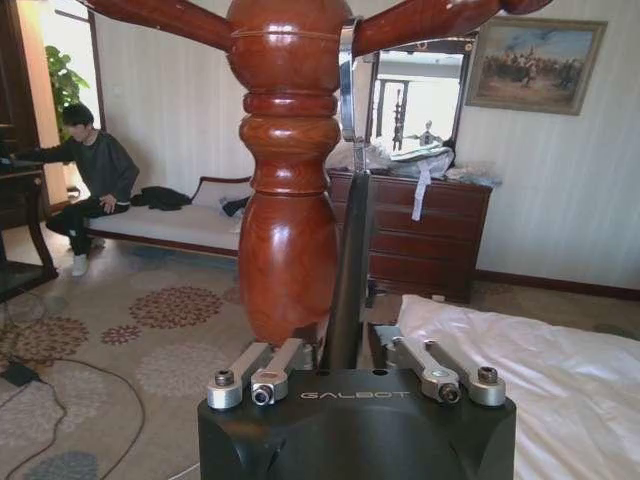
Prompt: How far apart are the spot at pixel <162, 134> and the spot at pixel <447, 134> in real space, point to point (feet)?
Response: 8.1 ft

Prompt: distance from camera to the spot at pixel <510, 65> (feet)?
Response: 9.4 ft

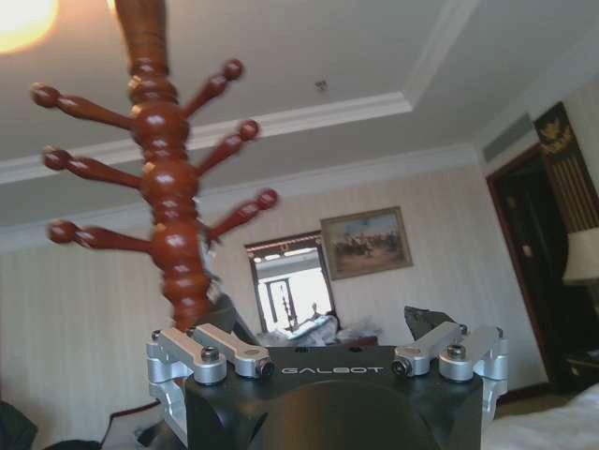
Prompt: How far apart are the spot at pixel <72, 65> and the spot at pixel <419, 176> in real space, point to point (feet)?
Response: 10.2 ft

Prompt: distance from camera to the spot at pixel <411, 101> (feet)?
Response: 9.2 ft

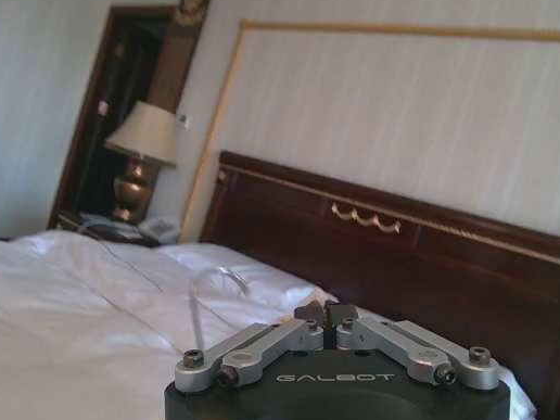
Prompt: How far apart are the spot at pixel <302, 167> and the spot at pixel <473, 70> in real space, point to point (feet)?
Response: 3.0 ft

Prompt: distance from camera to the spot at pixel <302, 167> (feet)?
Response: 7.4 ft

